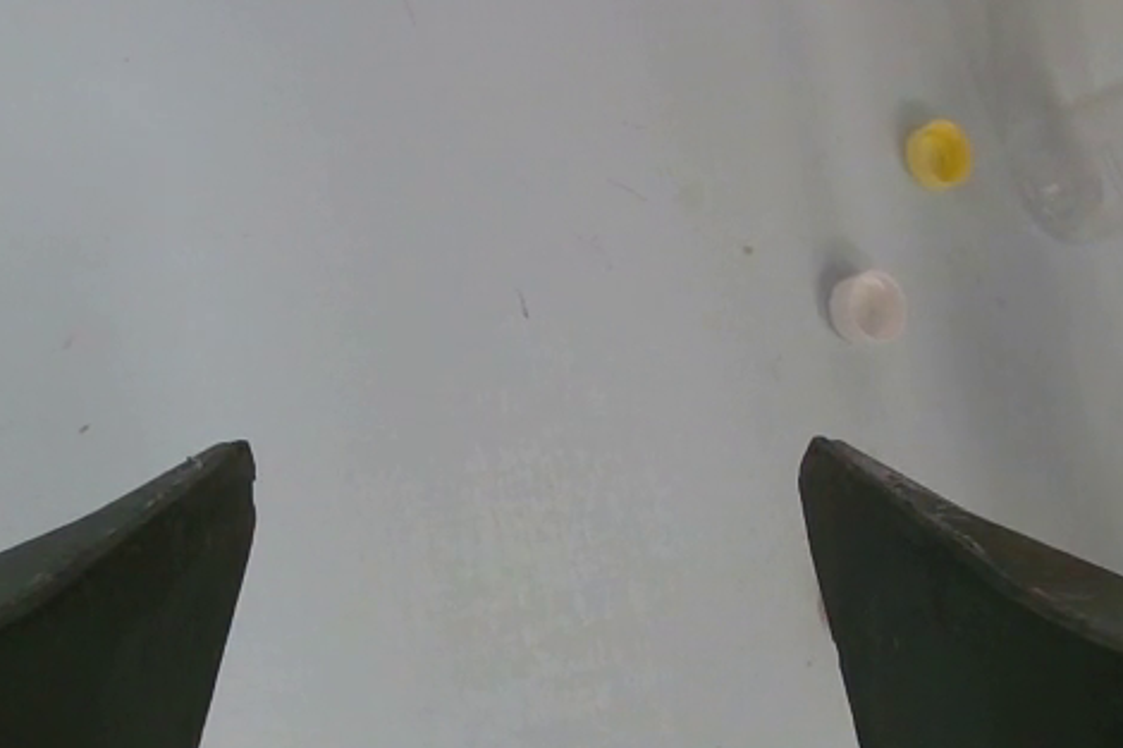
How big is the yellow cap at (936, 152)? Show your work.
True span ~ 3.1 cm
Opposite edges: (923, 125), (953, 185)
Apparent span = sqrt((953 - 923)**2 + (185 - 125)**2) = 67 px
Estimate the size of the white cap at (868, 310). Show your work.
True span ~ 3.0 cm
Opposite edges: (868, 271), (868, 340)
Apparent span = 340 - 271 = 69 px
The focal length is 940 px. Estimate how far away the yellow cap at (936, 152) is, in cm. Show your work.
Depth = focal length * true span / apparent span = 940 * 3.1 / 67 = 43.5 cm
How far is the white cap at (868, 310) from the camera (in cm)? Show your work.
Depth = focal length * true span / apparent span = 940 * 3.0 / 69 = 40.9 cm
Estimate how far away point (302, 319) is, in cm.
31.3
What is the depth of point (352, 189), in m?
0.325
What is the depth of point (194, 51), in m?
0.310
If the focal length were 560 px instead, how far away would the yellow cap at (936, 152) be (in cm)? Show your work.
Depth = focal length * true span / apparent span = 560 * 3.1 / 67 = 25.9 cm
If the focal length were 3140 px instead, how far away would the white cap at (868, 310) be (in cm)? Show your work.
Depth = focal length * true span / apparent span = 3140 * 3.0 / 69 = 136.5 cm
